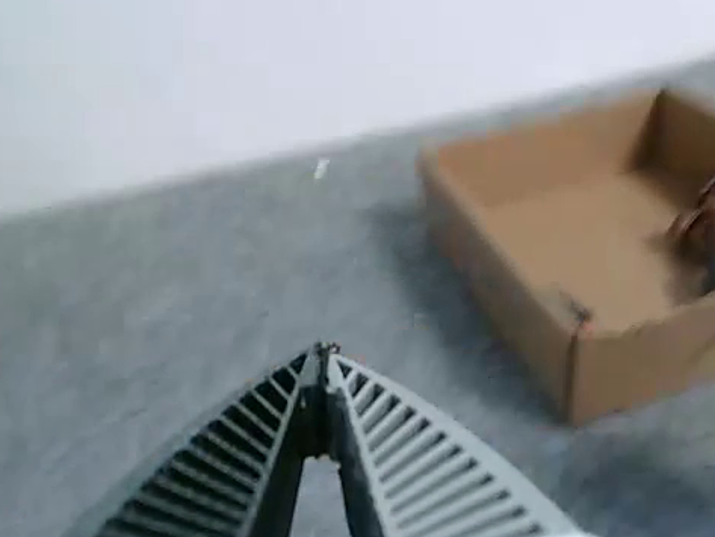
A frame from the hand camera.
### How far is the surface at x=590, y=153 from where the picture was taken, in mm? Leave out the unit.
386

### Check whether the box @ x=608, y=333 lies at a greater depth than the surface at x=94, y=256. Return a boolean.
False

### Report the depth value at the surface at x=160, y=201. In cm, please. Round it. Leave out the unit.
47

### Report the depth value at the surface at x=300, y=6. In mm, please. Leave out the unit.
434

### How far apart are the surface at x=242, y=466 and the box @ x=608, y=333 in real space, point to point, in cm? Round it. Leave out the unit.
17

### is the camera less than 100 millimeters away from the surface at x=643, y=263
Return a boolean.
False

